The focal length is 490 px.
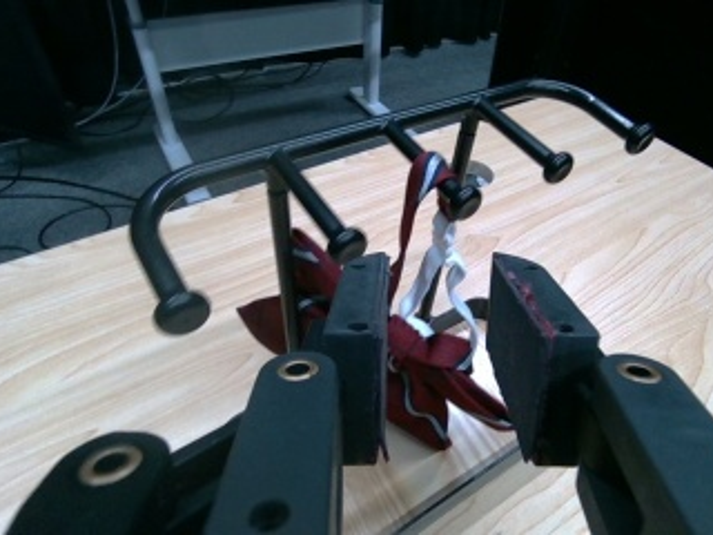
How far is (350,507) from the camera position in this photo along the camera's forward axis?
0.257 metres

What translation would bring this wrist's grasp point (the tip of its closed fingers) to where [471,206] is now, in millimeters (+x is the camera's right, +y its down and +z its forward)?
(19, -22, 44)

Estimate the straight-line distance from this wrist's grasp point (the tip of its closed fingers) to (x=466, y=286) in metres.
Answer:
0.277

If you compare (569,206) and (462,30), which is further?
(462,30)

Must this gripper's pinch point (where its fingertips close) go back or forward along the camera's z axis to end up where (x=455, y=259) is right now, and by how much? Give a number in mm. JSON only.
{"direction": "forward", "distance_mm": 95}

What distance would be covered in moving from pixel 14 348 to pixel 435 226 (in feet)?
0.994

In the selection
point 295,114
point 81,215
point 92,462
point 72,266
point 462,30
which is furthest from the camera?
point 462,30

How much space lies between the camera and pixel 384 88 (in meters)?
1.981

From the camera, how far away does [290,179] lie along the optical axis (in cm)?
15.7

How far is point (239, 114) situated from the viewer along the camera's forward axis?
177.8cm

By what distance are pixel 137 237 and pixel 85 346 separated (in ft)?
0.800

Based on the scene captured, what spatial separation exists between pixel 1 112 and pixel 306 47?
89.9 cm

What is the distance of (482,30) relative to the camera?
233.0 cm

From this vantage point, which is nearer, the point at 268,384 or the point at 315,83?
the point at 268,384

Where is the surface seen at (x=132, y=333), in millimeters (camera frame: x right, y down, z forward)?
(-154, 45, 345)

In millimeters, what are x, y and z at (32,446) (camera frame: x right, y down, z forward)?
(-185, 103, 289)

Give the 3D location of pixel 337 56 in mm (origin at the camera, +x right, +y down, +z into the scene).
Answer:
(-79, -907, 2088)

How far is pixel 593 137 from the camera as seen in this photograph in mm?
543

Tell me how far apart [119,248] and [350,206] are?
19.5 centimetres

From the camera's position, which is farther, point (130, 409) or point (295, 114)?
point (295, 114)

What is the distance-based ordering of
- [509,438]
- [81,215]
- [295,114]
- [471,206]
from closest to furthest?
[471,206], [509,438], [81,215], [295,114]

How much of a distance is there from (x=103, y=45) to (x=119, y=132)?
279 millimetres

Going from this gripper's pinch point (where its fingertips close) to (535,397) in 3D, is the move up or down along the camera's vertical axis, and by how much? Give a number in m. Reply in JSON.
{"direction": "down", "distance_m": 0.019}

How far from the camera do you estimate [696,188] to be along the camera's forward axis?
0.478 meters

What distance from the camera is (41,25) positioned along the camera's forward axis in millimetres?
1547

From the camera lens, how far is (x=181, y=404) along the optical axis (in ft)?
1.011

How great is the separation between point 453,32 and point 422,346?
2.400 meters
